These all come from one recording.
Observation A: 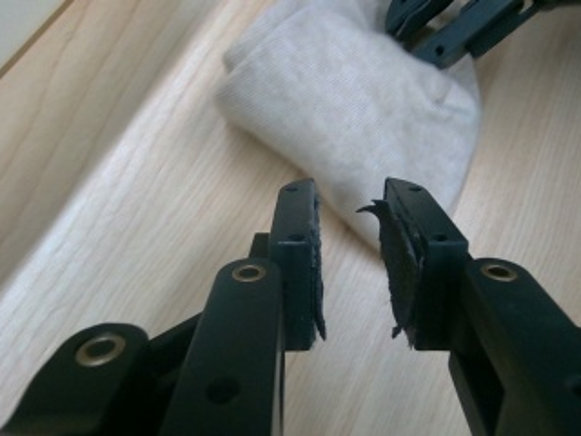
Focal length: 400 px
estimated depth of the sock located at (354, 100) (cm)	12.8
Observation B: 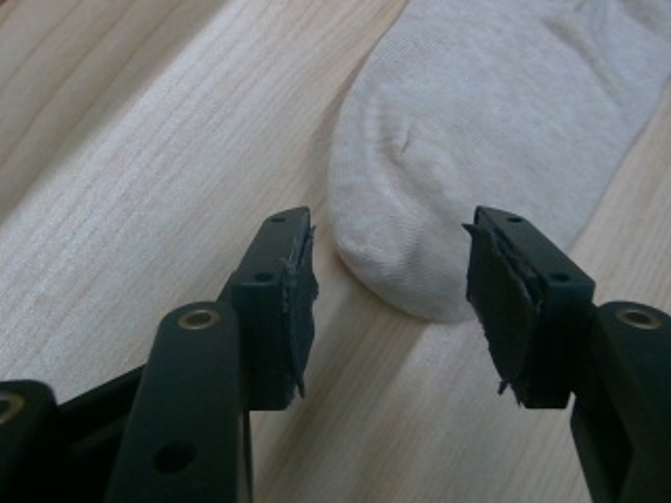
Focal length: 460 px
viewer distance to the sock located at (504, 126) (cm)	13.9
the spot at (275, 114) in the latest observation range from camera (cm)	13.1
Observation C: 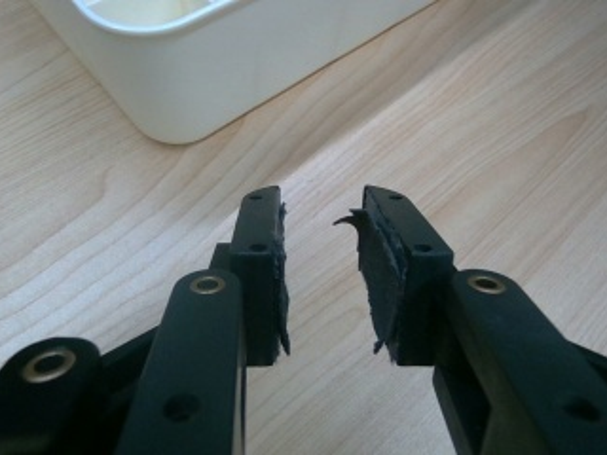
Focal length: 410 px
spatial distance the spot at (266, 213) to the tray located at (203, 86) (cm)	10.5
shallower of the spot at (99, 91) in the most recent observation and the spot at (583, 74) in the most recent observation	spot at (99, 91) in the most recent observation
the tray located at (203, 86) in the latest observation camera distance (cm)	17.8
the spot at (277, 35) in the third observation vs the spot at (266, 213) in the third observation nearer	spot at (266, 213) in the third observation
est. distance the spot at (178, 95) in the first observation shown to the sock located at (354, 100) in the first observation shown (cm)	6.5
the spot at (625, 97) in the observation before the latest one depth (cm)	14.8
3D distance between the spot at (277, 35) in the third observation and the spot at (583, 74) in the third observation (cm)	20.9
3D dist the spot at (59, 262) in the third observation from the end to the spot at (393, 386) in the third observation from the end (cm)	11.7
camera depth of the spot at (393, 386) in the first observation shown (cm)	13.4
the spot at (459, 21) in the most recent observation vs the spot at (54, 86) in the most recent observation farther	spot at (459, 21) in the most recent observation
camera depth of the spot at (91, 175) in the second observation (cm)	12.1
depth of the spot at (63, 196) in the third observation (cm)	19.3
